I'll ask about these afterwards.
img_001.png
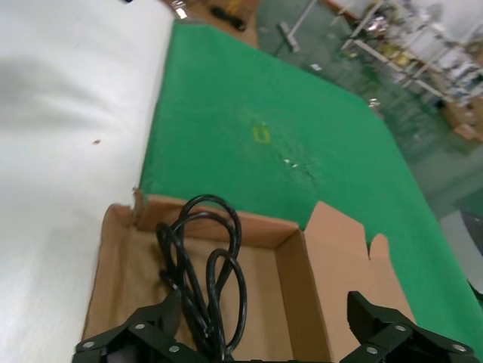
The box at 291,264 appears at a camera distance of 34.0 centimeters.
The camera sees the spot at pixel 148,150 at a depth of 37.3 centimeters.
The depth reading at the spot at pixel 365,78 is 354.0 centimeters.
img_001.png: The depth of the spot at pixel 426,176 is 271.7 centimeters.
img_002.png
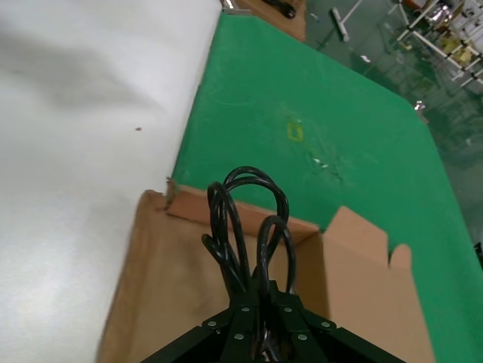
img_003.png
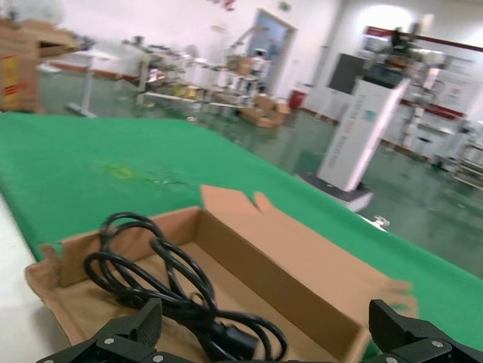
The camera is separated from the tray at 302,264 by 42.7 centimeters.
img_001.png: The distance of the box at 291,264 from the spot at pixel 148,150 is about 22.3 centimeters.
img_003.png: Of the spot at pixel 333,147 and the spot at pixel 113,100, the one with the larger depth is the spot at pixel 113,100.
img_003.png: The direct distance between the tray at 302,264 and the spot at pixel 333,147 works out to 207.2 centimeters.
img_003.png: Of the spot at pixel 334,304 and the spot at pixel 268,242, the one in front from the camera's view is the spot at pixel 334,304.
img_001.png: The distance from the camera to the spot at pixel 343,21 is 436.3 centimeters.
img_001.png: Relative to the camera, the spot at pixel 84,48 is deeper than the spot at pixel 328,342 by 15.0 centimeters.
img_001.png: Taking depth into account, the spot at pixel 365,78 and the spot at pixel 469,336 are 361.1 centimeters apart.
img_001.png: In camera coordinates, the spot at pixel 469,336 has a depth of 45.4 centimeters.
